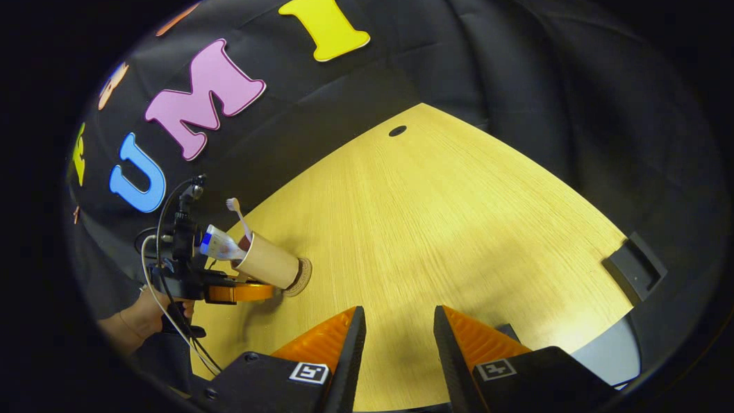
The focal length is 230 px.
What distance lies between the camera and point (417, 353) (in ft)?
0.591

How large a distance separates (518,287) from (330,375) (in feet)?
0.642

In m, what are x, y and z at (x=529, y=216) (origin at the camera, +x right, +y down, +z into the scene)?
(0.190, 0.012, 0.212)

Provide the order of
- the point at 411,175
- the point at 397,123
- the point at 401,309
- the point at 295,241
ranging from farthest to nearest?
the point at 397,123, the point at 295,241, the point at 411,175, the point at 401,309

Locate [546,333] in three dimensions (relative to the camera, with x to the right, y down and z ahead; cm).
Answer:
(15.9, 13.1, 12.0)

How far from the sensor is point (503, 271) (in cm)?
19.3

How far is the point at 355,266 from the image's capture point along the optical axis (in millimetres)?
317

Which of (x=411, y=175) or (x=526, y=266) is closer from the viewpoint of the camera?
(x=526, y=266)

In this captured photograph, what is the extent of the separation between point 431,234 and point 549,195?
17.0 cm

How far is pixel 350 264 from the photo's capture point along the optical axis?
32.4 centimetres

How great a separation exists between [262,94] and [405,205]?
525 mm

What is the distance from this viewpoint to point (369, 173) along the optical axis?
0.480 metres

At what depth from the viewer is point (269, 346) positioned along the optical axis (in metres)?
0.287

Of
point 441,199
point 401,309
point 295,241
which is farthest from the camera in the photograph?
point 295,241

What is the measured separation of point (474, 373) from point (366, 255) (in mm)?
264

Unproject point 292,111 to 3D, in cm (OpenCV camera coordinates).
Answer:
(-21.9, -30.9, 56.5)

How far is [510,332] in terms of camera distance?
142 millimetres

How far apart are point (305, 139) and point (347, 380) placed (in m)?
0.682

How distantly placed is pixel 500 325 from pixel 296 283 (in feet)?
1.044

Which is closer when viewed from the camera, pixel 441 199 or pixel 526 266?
pixel 526 266

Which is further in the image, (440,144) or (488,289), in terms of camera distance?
(440,144)

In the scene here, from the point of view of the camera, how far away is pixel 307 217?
500 mm

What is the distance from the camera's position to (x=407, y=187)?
0.376m
